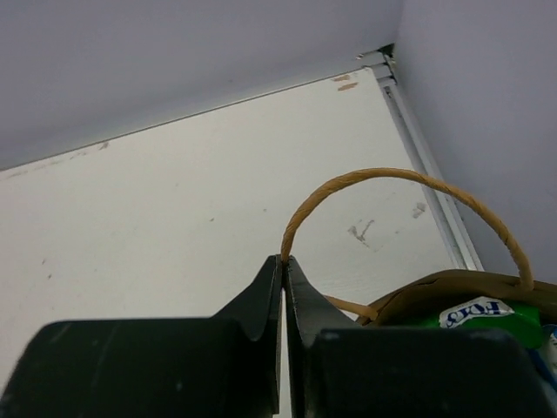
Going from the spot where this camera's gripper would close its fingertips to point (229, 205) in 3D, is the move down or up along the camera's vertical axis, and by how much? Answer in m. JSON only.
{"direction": "up", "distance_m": 0.031}

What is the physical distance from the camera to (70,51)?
45.0 cm

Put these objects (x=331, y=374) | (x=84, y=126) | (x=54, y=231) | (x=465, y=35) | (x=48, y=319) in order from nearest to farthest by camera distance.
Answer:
1. (x=331, y=374)
2. (x=465, y=35)
3. (x=48, y=319)
4. (x=54, y=231)
5. (x=84, y=126)

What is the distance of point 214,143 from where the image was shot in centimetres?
52.5

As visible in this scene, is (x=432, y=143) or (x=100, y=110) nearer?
(x=432, y=143)

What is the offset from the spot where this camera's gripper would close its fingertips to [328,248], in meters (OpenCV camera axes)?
(0.057, 0.026, 0.291)

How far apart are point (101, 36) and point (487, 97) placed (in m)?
0.473

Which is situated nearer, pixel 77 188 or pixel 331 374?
pixel 331 374

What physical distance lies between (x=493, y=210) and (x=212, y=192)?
360mm

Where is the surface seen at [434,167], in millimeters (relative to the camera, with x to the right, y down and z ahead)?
(208, -65, 476)

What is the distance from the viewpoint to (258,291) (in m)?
0.099

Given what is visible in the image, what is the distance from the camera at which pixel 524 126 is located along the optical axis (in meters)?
0.315

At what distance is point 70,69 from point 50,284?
30.3 cm

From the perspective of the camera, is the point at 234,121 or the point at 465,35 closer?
the point at 465,35

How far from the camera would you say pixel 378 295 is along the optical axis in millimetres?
410

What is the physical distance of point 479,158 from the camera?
393 mm

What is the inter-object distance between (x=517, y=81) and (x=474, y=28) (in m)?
0.085

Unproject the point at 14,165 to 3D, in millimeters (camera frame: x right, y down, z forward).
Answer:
(-458, -82, 571)

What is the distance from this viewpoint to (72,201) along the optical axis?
0.524 m

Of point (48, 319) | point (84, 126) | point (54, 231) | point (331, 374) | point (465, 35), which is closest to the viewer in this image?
point (331, 374)

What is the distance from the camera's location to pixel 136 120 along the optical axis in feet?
1.859

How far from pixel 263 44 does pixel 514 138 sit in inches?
14.10

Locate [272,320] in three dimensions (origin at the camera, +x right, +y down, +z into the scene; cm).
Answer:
(-0.3, 2.5, 7.9)

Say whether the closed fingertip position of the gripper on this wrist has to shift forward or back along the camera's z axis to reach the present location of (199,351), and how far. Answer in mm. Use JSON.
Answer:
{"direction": "back", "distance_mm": 118}

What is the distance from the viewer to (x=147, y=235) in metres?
0.484

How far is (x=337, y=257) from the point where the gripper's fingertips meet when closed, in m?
0.295

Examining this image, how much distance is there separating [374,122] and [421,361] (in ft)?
1.651
